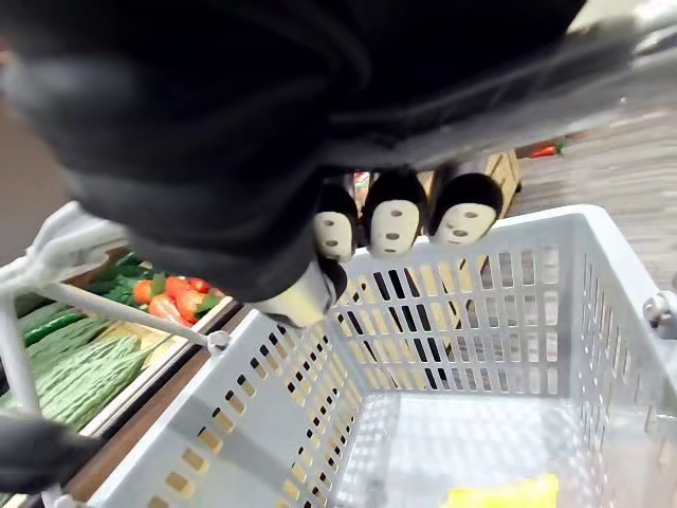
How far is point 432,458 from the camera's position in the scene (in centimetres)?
30.4

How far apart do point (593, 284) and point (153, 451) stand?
0.949ft

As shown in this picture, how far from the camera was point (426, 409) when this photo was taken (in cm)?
34.4

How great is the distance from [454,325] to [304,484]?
206 millimetres

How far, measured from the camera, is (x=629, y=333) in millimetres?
141

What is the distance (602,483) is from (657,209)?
4.168 ft

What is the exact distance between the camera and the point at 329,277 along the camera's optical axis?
0.344 ft

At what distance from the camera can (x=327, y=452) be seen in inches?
12.65

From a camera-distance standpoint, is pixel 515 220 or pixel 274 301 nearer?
pixel 274 301

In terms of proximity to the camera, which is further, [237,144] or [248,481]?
[248,481]

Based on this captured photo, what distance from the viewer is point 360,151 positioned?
0.240 feet

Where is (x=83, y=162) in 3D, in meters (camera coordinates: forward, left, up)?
(0.049, 0.039, 0.016)

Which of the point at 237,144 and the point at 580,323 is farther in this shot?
the point at 580,323

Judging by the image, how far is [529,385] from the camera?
303 millimetres

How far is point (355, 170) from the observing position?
8.1 centimetres

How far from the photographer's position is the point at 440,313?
0.291 meters

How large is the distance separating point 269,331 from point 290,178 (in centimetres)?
23.7

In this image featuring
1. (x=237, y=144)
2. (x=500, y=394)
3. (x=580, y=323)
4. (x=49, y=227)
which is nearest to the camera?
(x=237, y=144)

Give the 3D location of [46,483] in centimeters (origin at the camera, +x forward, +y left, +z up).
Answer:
(18.0, 16.5, -12.6)

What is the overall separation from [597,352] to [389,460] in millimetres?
210

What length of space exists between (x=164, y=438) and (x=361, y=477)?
0.203 meters

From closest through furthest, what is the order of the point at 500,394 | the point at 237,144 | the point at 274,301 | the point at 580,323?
the point at 237,144
the point at 274,301
the point at 580,323
the point at 500,394

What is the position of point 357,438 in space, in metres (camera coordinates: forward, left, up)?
(0.346, -0.029, -0.187)
